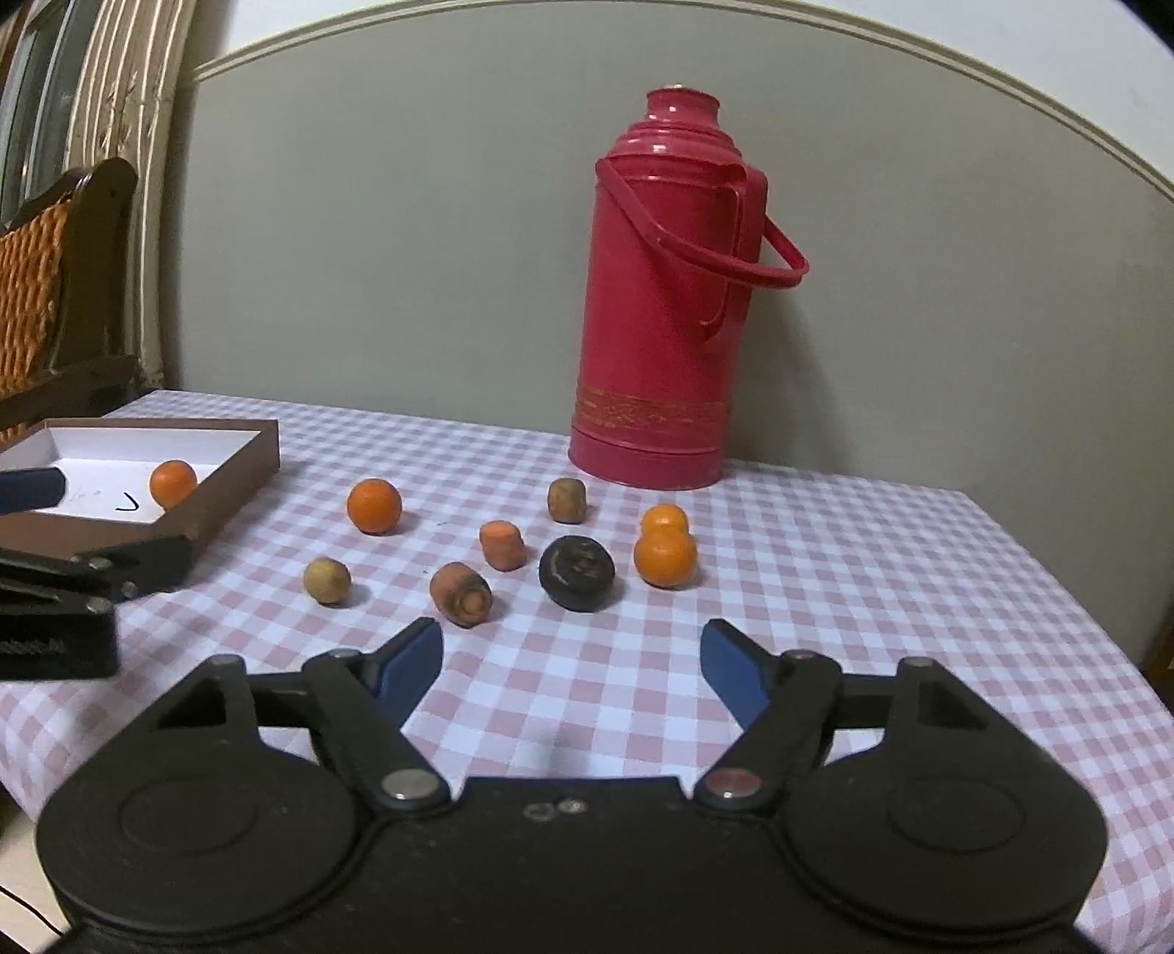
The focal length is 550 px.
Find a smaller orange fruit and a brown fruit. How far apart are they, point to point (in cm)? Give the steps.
Smaller orange fruit: pixel (373, 505), depth ≈ 35.2 cm
Brown fruit: pixel (458, 591), depth ≈ 26.9 cm
Offset in the image plane ≈ 8.8 cm
Depth offset = 35.2 - 26.9 = 8.3 cm
Total distance = √(offset in the image plane² + depth offset²) = √(8.8² + 8.3²) = 12.1 cm
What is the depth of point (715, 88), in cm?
46.8
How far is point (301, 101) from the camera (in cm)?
54.1
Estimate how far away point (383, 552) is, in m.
0.343
